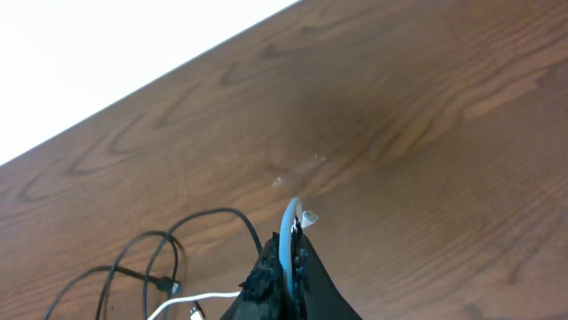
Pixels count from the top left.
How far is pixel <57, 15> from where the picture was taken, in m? Roughly 0.410m
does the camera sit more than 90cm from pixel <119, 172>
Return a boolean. False
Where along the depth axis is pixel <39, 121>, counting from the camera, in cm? Roughly 54.0cm
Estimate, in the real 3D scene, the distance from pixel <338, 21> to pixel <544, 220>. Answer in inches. Roughly 15.8in
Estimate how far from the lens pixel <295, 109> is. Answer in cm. Roughly 45.1cm
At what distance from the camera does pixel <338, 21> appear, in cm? Roughly 49.2cm
